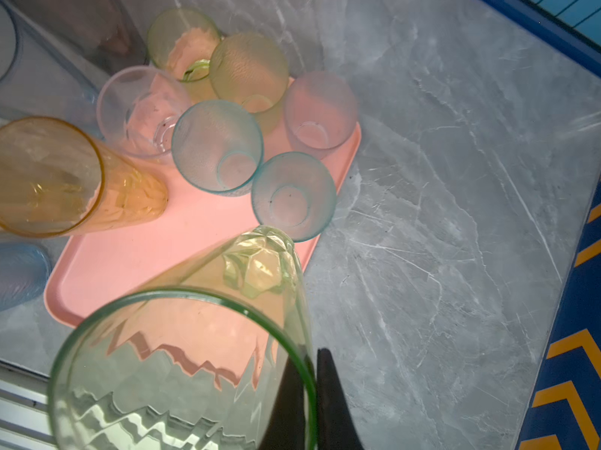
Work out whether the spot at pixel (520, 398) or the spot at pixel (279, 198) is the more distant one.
spot at pixel (520, 398)
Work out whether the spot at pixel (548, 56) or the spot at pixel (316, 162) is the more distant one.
spot at pixel (548, 56)
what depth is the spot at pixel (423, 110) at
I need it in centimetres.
37.1
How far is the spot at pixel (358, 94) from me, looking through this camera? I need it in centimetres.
36.3
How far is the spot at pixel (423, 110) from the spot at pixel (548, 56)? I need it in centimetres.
25.0
